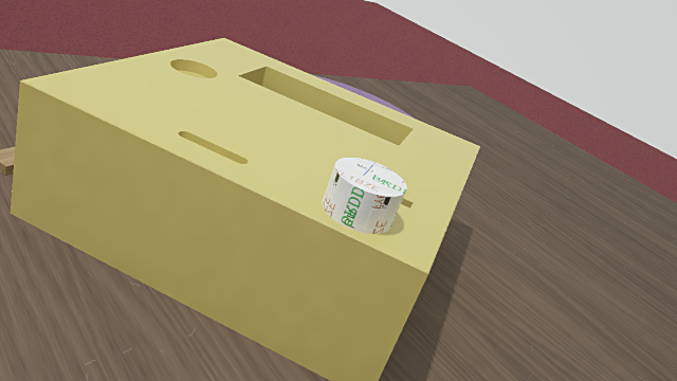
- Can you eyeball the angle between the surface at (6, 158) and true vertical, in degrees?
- 89°
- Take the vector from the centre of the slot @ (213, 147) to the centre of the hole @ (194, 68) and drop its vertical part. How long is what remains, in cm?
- 11 centimeters
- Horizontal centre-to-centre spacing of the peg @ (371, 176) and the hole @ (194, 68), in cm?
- 16 centimeters
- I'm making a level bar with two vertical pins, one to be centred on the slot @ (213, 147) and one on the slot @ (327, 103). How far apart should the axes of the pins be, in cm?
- 13 centimeters
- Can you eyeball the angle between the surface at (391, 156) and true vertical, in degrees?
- 90°
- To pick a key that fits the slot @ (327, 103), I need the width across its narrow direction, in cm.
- 4 centimeters
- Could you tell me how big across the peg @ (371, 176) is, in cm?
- 3 centimeters
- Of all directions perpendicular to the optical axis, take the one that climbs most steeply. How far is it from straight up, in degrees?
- 26°
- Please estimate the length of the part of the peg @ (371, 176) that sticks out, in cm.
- 2 centimeters
